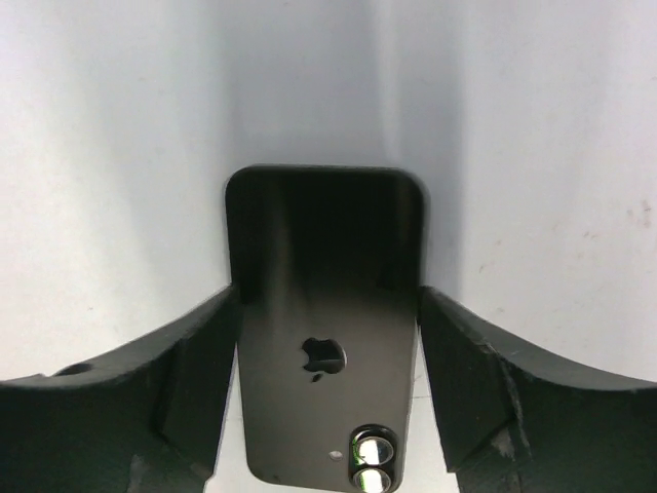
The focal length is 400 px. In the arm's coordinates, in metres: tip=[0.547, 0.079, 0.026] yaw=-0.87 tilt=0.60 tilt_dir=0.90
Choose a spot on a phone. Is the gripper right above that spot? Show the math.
Phone: at (326, 240)
Going straight down, the gripper lands at: (329, 294)
Gap right in the image ≈ 0.000 m
Gap up in the image ≈ 0.022 m
Image right, in the arm's axes = (cos(yaw), sin(yaw)) = (cos(-0.87), sin(-0.87)) = (0.645, -0.764)
Image up, in the arm's axes = (-sin(yaw), cos(yaw)) = (0.764, 0.645)
Move = gap right · image right + gap up · image up = 0.000 · (0.645, -0.764) + 0.022 · (0.764, 0.645) = (0.017, 0.014) m
Goal = tip + move = (0.547, 0.079) + (0.017, 0.014) = (0.564, 0.093) m
Distance to move = √(0.017² + 0.014²) = 0.022 m
Lined up (within 0.02 m)? 0.022 ≥ 0.02, so no
